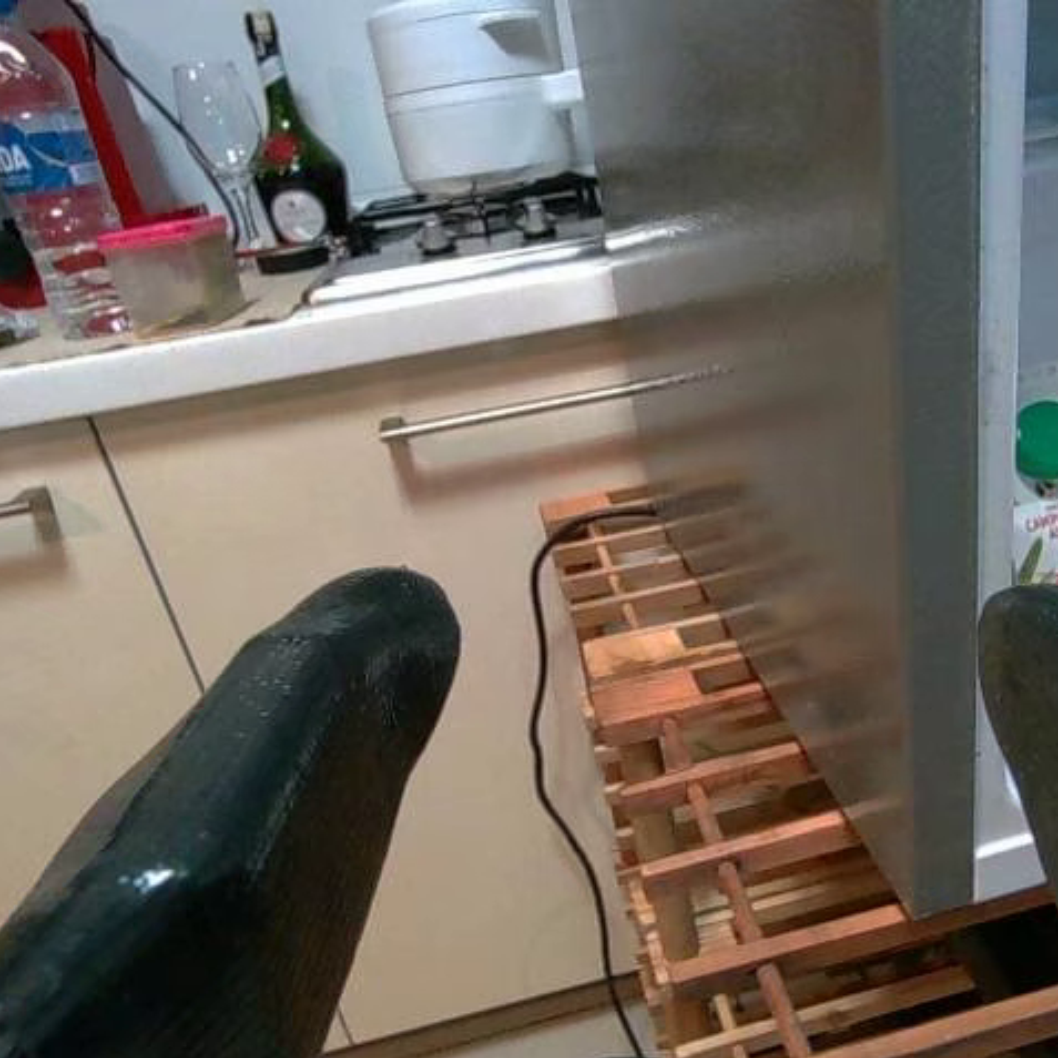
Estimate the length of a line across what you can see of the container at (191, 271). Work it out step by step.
True span: about 8.0 cm
Endpoints: (117, 286), (233, 263)
Apparent span = sqrt((233 - 117)^2 + (286 - 263)^2) = 118 px
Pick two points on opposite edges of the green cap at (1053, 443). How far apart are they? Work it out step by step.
True span: about 2.9 cm
Endpoints: (1053, 402), (1053, 480)
Apparent span = 480 - 402 = 78 px
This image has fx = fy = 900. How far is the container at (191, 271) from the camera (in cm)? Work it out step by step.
Depth = focal length * true span / apparent span = 900 * 8.0 / 118 = 61.0 cm
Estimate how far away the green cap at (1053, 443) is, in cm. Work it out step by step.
Depth = focal length * true span / apparent span = 900 * 2.9 / 78 = 33.5 cm
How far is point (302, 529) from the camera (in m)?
0.676
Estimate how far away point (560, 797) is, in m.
0.814
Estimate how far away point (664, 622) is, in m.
0.526
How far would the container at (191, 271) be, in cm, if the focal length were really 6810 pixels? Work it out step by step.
Depth = focal length * true span / apparent span = 6810 * 8.0 / 118 = 461.7 cm
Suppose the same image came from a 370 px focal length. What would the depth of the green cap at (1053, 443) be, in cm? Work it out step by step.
Depth = focal length * true span / apparent span = 370 * 2.9 / 78 = 13.8 cm
